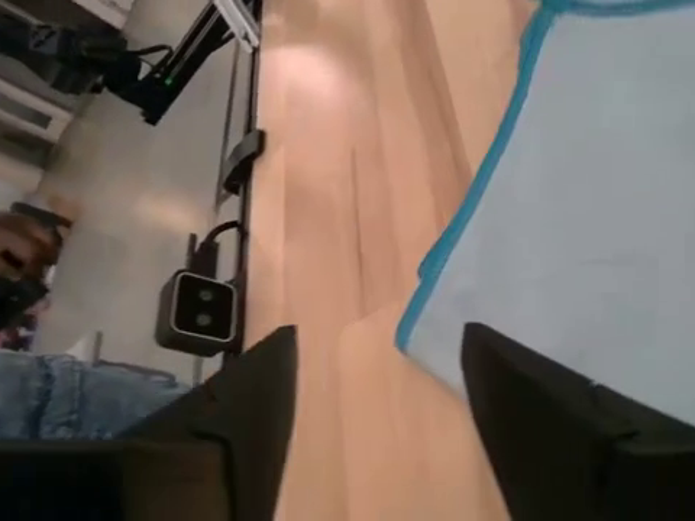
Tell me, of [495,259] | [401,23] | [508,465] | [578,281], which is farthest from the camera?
[401,23]

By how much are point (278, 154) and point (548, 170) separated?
231mm

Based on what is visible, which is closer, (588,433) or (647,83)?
(588,433)

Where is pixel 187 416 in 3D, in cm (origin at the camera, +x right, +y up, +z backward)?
(-2.2, -2.1, -6.3)

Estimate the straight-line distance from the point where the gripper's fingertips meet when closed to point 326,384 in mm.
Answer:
140

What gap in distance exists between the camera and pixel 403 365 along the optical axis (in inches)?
8.22

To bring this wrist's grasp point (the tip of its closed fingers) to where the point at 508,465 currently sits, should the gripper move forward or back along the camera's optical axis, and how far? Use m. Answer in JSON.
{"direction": "back", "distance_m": 0.025}

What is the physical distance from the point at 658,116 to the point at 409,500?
16.8cm

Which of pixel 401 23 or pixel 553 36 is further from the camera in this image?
pixel 401 23

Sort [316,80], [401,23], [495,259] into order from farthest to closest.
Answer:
[316,80]
[401,23]
[495,259]

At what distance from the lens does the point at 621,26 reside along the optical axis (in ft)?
0.611

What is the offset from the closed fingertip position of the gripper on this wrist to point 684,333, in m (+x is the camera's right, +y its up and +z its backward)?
(0.091, -0.002, -0.028)

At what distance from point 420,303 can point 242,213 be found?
8.54 inches

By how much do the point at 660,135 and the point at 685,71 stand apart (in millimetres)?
24

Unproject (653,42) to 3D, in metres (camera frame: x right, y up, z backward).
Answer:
(0.112, 0.080, -0.175)

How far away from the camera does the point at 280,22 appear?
0.466 meters

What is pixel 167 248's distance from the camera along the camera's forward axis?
8.798 feet

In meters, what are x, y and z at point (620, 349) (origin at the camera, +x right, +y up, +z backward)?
(0.086, -0.028, -0.148)

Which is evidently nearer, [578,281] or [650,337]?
[650,337]

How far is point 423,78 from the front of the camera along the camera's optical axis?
0.267m

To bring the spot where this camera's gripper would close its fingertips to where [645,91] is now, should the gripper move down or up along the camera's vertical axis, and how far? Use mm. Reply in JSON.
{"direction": "up", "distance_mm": 80}

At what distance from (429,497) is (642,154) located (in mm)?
146

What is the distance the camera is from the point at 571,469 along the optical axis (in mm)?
66

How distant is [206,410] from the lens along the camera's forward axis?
2.53 inches

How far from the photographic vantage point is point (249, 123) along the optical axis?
0.441 m

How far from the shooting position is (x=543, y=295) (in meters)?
0.172

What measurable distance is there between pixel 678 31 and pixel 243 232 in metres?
0.288
